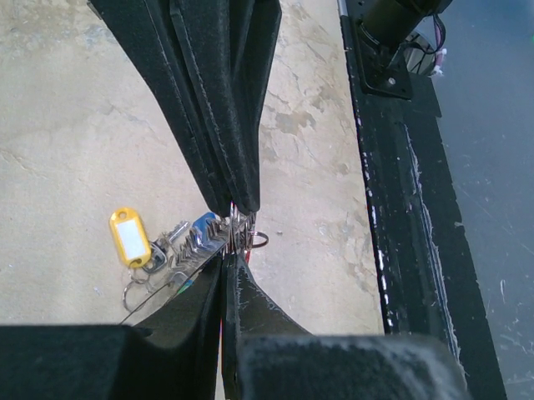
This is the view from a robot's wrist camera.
Grasp planning: width of the yellow tag seen at <129, 237>? Give it in cm. Answer in a sentence.
Measured across, the yellow tag seen at <129, 237> comes to 2.4 centimeters.

Estimate the distance that separates the black frame rail seen at <390, 209> and the yellow tag seen at <129, 237>. Give it in cm. Answer in a sentence.
The vector from the black frame rail seen at <390, 209> to the yellow tag seen at <129, 237> has a length of 25.5 centimeters.

Which of the two, the yellow tag seen at <129, 237> or the black frame rail seen at <390, 209>, is further from the camera? Answer in a sentence.
Between the yellow tag seen at <129, 237> and the black frame rail seen at <390, 209>, the greater distance from the camera belongs to the black frame rail.

What's the span of the yellow tag seen at <129, 237> along its longest direction? Give it in cm. Answer in a sentence.
Judging from the image, the yellow tag seen at <129, 237> is about 5.1 centimeters long.

